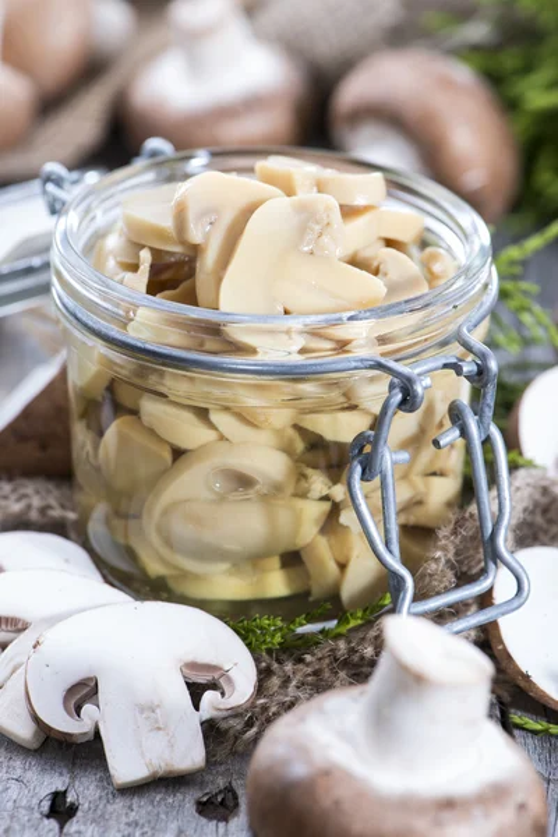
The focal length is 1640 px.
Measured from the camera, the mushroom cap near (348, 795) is 9.7 inches away.
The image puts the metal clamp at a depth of 11.5 inches.
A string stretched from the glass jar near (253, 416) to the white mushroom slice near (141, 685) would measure 2.1 inches.
